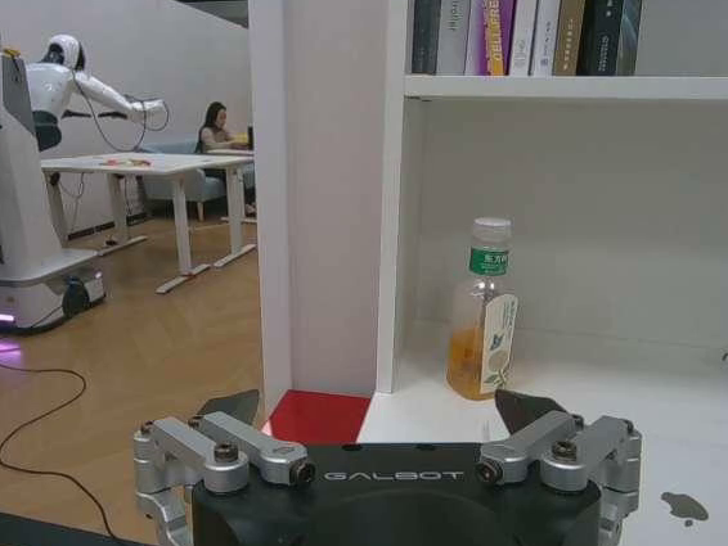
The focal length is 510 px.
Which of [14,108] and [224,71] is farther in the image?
[224,71]

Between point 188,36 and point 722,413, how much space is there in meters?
5.839

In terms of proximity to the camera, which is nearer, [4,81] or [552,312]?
[552,312]

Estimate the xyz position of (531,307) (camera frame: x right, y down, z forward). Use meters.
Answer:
(0.251, 0.052, 0.758)

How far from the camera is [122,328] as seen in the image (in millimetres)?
2517

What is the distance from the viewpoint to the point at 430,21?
525 mm

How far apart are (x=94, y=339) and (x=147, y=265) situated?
4.081 feet

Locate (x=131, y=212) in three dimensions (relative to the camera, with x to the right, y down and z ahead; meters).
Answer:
(-2.243, -0.586, 4.825)

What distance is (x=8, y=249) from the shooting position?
7.571ft

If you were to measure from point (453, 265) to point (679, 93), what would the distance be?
1.251ft

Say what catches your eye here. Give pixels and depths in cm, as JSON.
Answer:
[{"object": "red seat", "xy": [317, 419], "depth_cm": 79.7}]

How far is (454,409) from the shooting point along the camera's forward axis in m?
0.555

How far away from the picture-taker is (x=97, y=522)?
1319mm

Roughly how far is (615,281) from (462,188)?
0.837 feet

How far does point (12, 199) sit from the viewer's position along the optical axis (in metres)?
2.249

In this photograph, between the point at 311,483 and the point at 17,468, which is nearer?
the point at 311,483

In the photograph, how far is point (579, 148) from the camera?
2.241 feet

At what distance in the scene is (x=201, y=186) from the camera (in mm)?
4713
